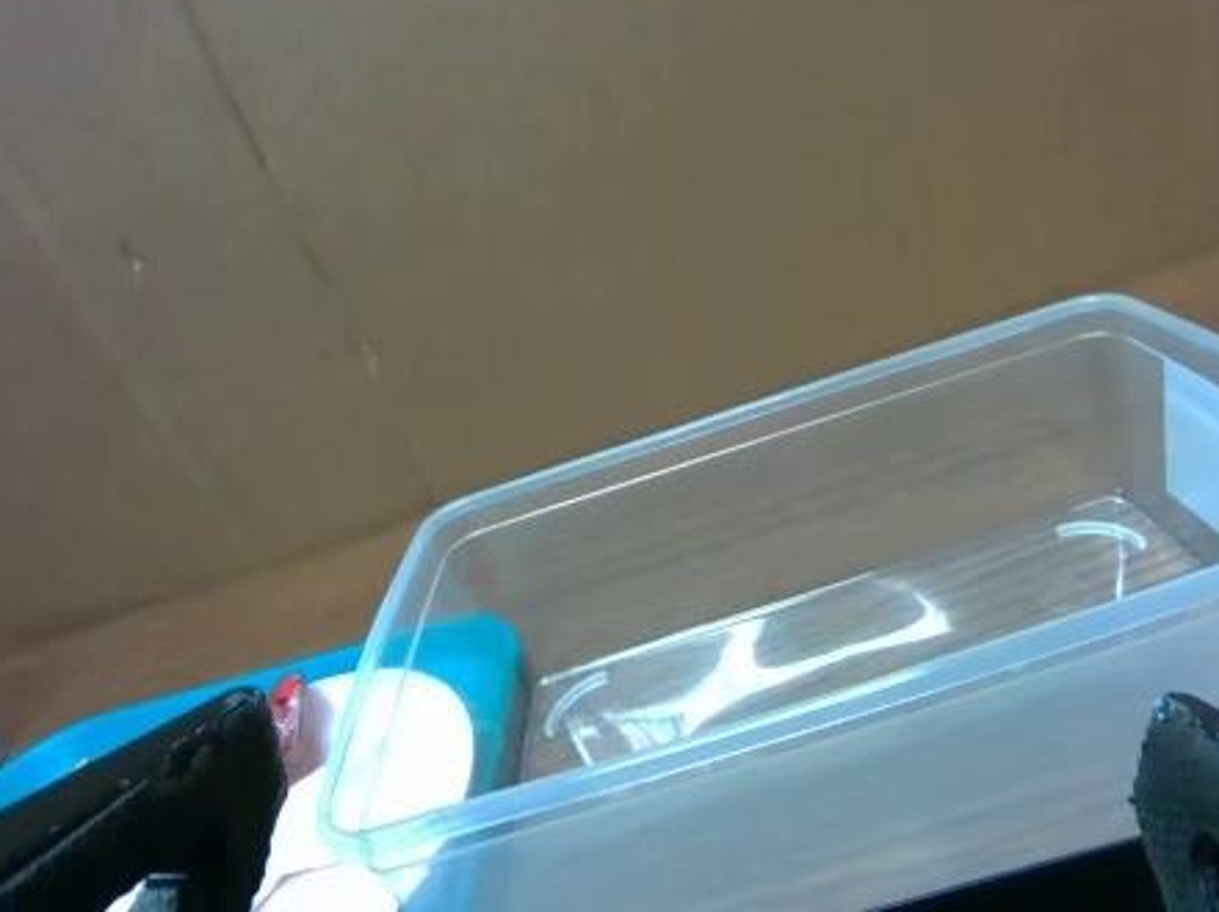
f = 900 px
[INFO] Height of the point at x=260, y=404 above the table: 116 millimeters
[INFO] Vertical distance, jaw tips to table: 191 millimeters
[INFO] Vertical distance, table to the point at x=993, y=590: 0 millimeters
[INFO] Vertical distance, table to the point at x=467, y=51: 279 millimeters
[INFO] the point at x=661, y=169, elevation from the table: 176 millimeters
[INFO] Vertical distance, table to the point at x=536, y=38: 274 millimeters
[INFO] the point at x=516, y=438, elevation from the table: 32 millimeters
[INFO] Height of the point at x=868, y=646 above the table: 0 millimeters
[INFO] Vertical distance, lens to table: 258 millimeters
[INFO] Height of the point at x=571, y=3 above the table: 286 millimeters
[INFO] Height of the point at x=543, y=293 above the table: 124 millimeters
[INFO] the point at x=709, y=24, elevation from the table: 250 millimeters
